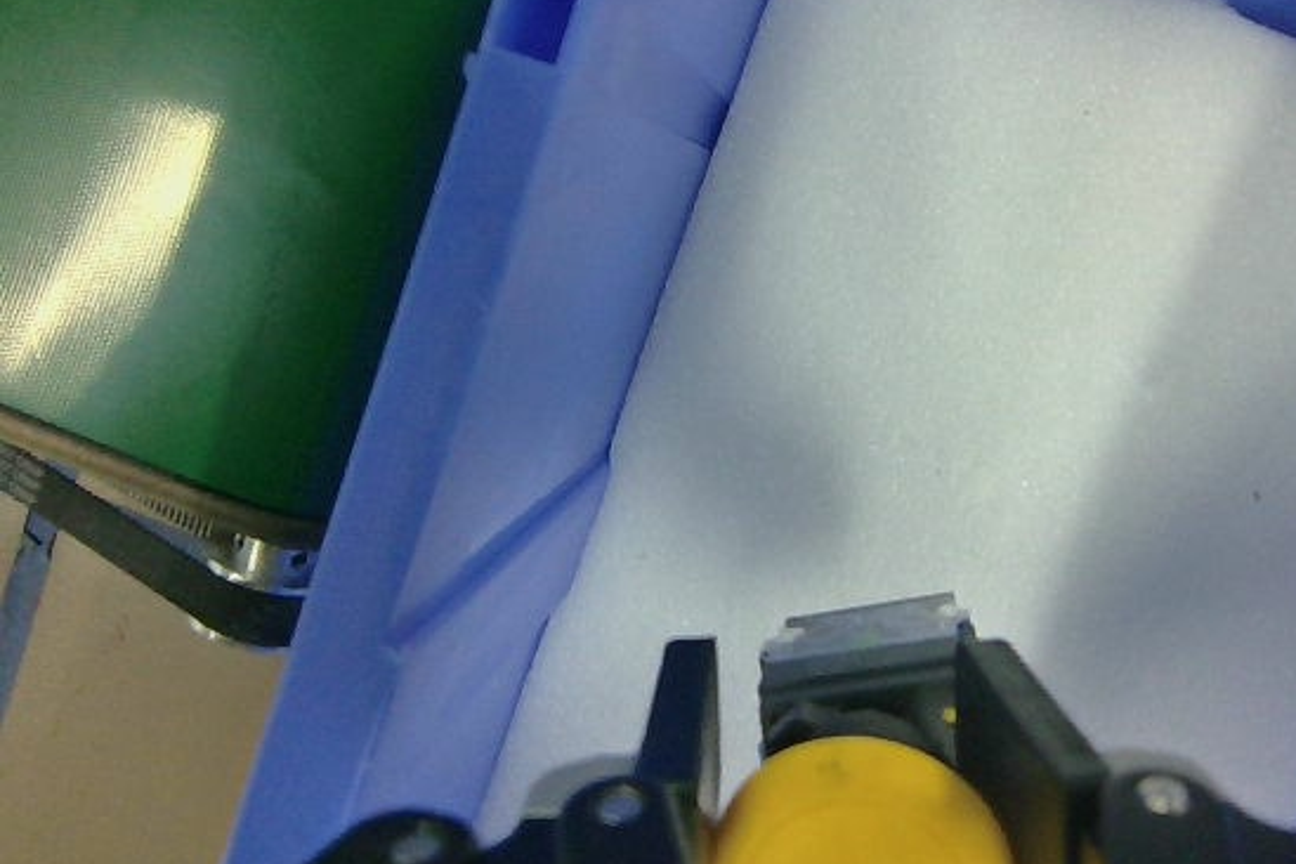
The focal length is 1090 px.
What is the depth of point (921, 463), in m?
0.235
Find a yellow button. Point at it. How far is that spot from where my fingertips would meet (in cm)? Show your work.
Where the fingertips would meet: at (843, 710), depth ≈ 16.0 cm
Yellow button: at (846, 803), depth ≈ 12.9 cm
Forward = object depth - fingertip depth = 12.9 - 16.0 = -3.1 cm
Right of the fingertips ≈ -0.2 cm
Down from the fingertips ≈ 0.0 cm
Straight-line distance = √(forward² + right² + down²) = √((-3.1)² + (-0.2)² + 0.0²) = 3.1 cm
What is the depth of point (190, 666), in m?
0.289
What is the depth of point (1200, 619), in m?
0.233
